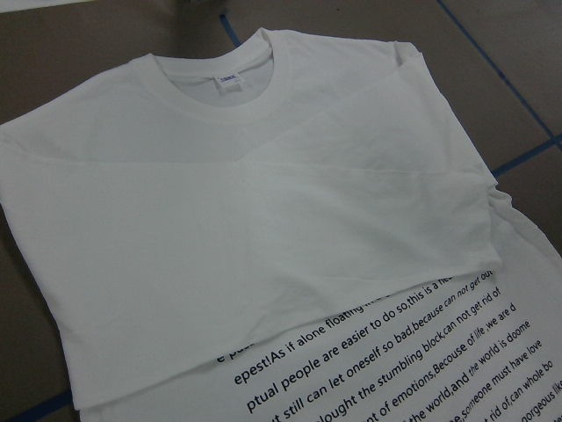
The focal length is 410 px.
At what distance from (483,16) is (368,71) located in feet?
1.03

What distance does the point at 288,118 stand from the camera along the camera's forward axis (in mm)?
478

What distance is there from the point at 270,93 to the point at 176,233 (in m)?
0.21

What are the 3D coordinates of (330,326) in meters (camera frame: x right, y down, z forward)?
(0.046, 0.106, 0.383)

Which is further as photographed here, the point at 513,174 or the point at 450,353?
the point at 513,174

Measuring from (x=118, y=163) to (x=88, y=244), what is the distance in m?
0.09

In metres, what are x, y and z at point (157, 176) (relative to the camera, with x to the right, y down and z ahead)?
(-0.121, -0.036, 0.399)

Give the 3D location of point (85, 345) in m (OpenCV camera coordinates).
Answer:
(-0.152, 0.103, 0.317)

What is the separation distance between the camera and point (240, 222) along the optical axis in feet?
1.31

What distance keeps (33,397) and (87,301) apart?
0.08 m

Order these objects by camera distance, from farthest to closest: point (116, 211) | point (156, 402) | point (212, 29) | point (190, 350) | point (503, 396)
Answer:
point (212, 29)
point (503, 396)
point (116, 211)
point (190, 350)
point (156, 402)

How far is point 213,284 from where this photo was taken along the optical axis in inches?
14.42

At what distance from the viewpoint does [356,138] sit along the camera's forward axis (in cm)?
49.5

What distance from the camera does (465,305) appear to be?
43.7 centimetres

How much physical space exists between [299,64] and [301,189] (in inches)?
7.27

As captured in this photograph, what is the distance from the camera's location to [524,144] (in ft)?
1.92

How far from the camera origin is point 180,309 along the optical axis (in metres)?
0.35

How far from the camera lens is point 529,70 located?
0.67 m

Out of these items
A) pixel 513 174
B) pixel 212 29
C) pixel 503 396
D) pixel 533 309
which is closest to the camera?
pixel 503 396

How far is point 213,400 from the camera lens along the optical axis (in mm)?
326

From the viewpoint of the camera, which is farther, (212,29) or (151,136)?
(212,29)

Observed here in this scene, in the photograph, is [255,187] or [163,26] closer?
[255,187]

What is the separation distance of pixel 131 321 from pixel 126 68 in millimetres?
273
